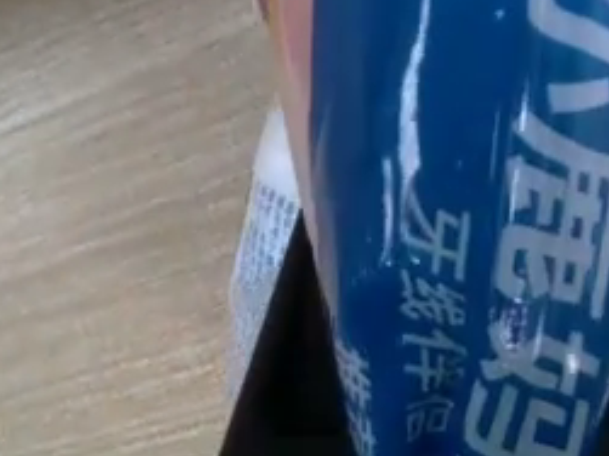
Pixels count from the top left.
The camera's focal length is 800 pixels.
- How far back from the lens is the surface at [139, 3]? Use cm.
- The depth is 18.2 cm.
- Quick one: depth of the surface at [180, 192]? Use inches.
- 7.4 in, roughly.
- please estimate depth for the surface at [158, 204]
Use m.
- I'd say 0.190 m.
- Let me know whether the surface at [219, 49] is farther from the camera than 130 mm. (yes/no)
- yes
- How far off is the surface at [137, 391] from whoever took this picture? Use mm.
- Looks like 198 mm.
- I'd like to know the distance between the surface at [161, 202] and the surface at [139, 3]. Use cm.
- 4.5 cm or so.
